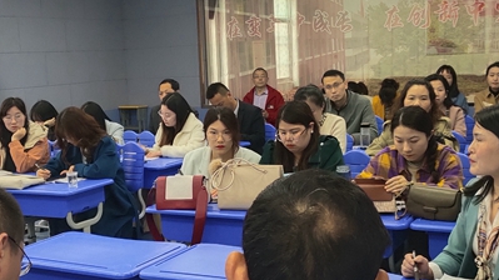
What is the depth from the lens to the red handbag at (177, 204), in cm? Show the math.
Edge pixels: (192, 176), (192, 245)
Real size across the line of sight ≈ 31.0 cm
Apparent size = 245 - 176 = 69 px
Focal length ≈ 660 px
Distance = focal length * real size / apparent size = 660 * 31.0 / 69 = 296.5 cm
